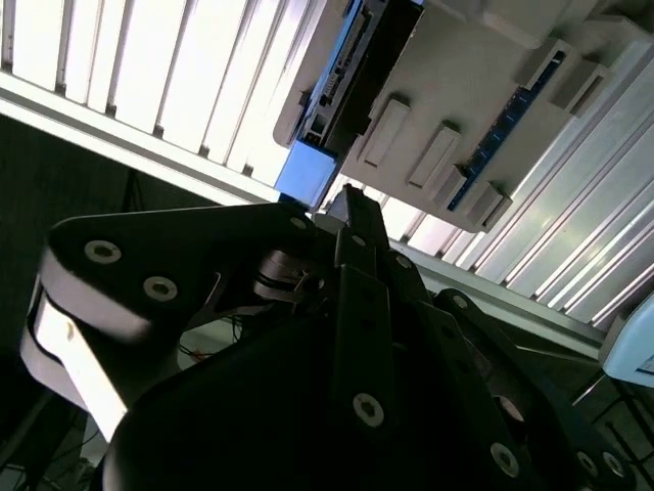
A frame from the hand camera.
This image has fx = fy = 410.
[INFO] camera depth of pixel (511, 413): 3.9 inches
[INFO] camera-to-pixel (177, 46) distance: 11.8 inches
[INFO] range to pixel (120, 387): 2.6 inches
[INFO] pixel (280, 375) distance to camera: 2.8 inches
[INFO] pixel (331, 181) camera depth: 7.3 inches
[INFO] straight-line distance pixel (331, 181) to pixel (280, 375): 5.0 inches
